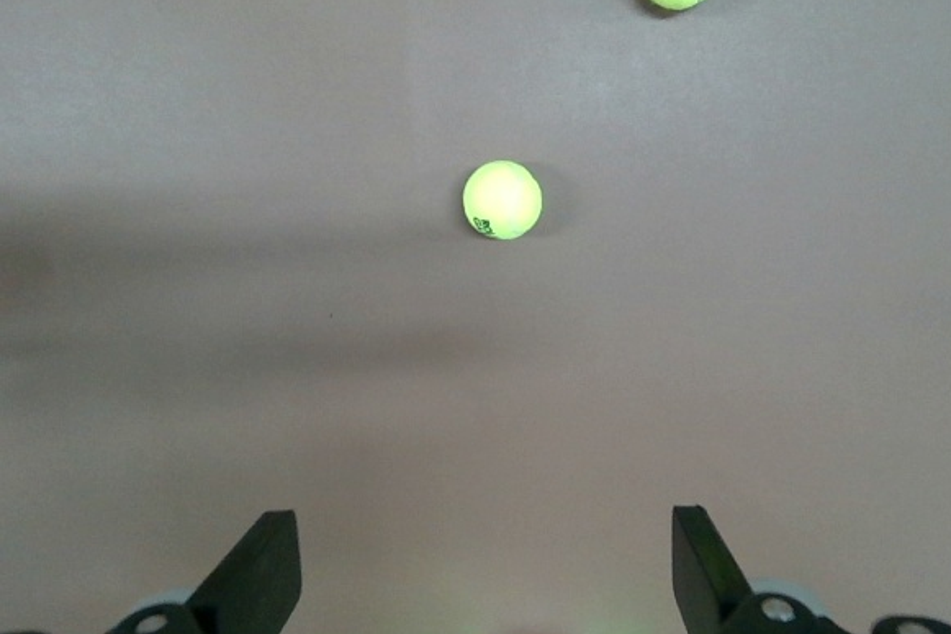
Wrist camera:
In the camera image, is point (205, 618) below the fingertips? Yes
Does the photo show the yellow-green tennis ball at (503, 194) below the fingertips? No
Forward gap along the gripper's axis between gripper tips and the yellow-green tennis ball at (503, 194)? 38.1 cm
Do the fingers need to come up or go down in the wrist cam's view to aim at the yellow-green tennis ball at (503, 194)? Up
